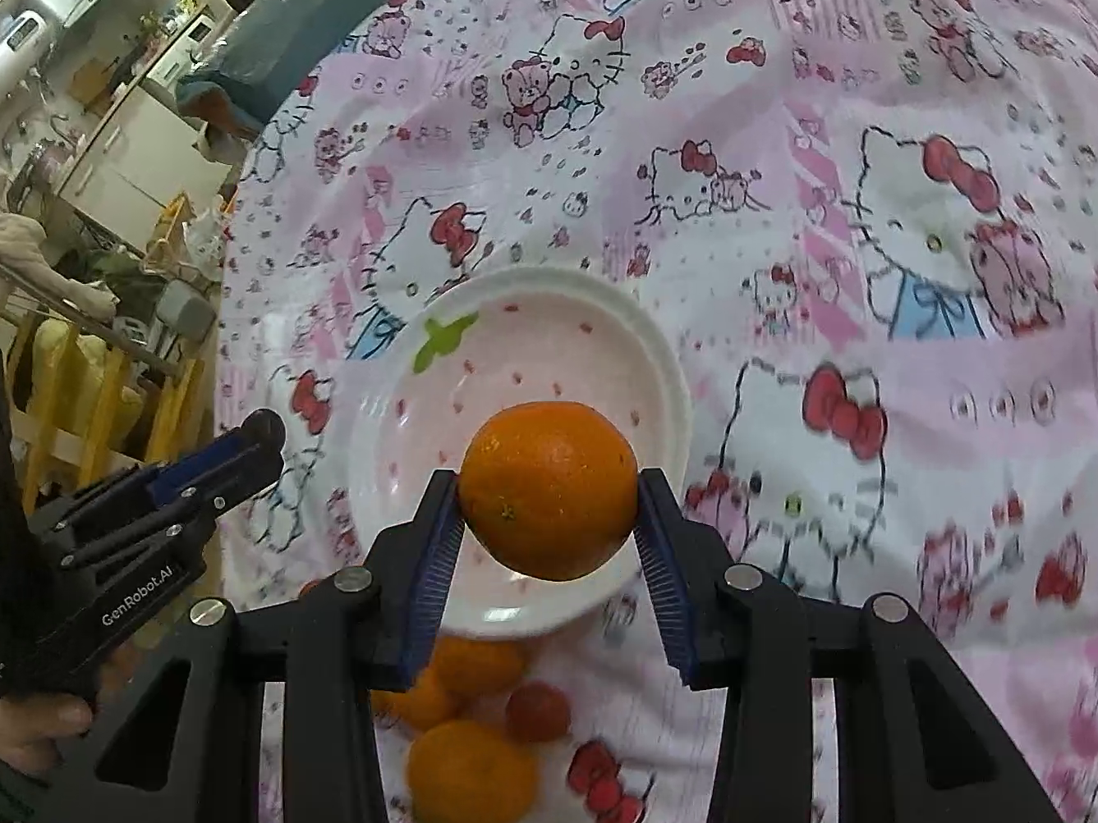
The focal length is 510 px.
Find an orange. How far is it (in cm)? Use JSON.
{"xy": [548, 478], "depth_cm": 10.1}
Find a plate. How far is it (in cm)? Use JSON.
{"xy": [520, 334], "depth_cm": 29.5}
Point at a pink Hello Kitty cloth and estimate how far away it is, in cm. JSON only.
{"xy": [894, 145], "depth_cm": 22.2}
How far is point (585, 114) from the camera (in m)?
0.34
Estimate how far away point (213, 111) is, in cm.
37.6
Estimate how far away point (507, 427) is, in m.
0.11
